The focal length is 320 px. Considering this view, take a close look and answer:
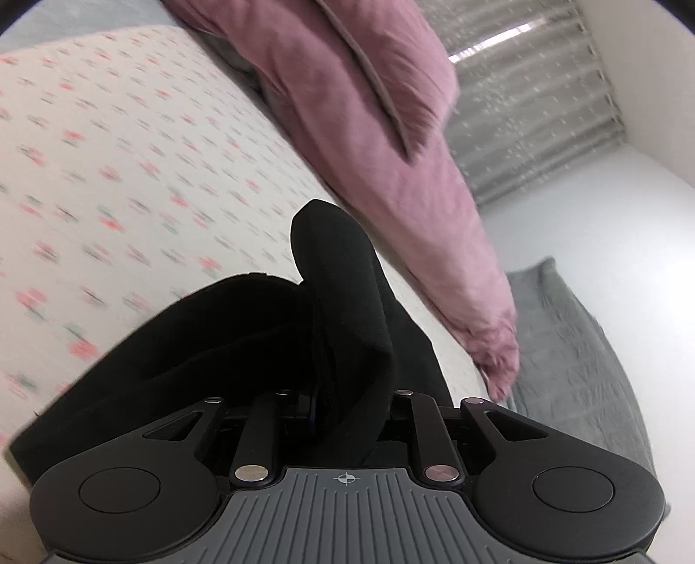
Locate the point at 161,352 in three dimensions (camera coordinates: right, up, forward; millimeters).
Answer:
(-97, -27, 145)

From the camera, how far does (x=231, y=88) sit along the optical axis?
15.11 inches

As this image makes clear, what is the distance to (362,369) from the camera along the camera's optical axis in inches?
4.10

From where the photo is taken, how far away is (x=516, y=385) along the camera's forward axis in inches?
54.46

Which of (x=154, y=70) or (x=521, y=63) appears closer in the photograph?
(x=154, y=70)

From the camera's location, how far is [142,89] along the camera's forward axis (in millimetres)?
217

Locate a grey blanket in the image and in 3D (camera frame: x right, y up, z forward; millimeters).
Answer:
(565, 339), at (1141, -208, 1423)

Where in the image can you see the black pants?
(243, 330)

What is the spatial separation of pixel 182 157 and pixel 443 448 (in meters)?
0.299

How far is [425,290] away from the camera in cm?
79.4

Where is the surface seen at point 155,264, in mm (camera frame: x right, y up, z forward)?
(-126, 23, 183)

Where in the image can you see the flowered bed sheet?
[130, 152]

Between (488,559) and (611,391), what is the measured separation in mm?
1654

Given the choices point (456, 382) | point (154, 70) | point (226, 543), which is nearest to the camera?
point (226, 543)

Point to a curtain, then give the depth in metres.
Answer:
(534, 100), 1.826 metres

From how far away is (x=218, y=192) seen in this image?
0.906 feet

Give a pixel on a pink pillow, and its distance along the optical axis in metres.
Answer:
[369, 109], 0.492 metres

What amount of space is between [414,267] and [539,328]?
1.235 m

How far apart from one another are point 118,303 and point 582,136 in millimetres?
3071

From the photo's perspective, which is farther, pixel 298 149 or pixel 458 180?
pixel 458 180

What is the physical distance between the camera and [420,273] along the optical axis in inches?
28.99

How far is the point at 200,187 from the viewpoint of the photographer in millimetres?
256
